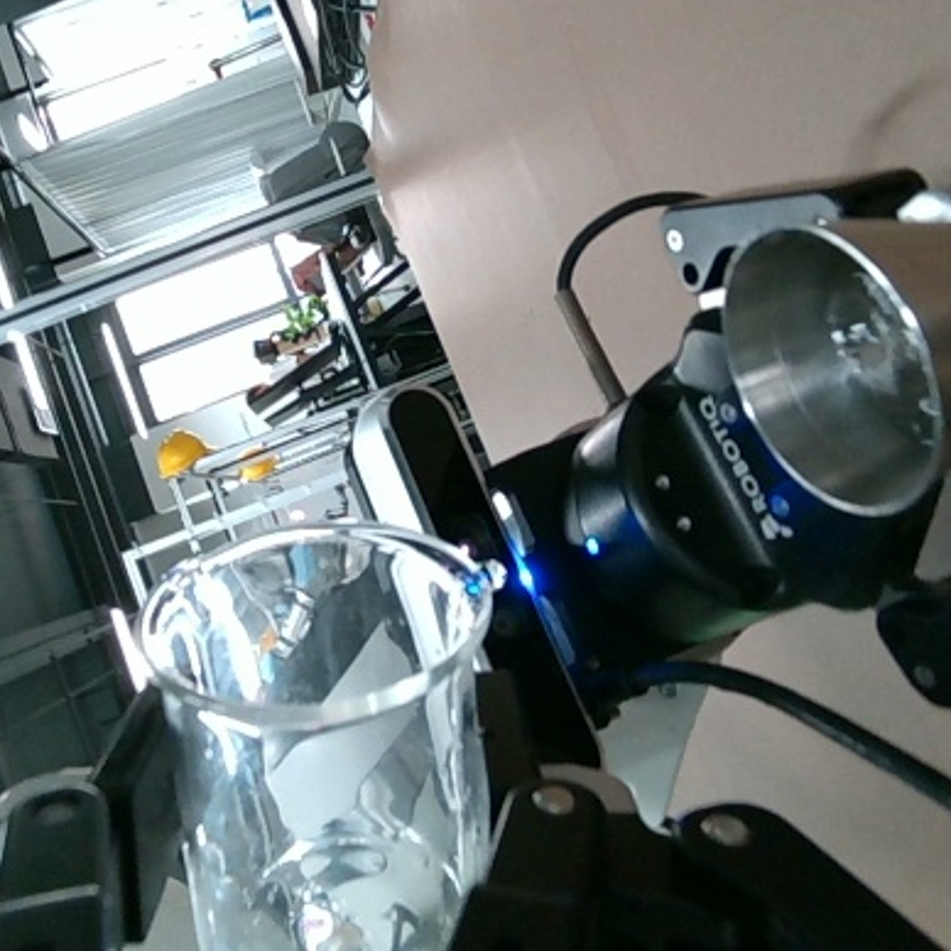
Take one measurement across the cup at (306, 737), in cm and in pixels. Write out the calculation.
Physical size ≈ 4.4 cm
Opposite edges: (177, 737), (479, 737)
Size in the image = 479 - 177 = 302 px
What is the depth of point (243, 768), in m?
0.13
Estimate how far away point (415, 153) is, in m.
1.08
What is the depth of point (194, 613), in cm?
15.8
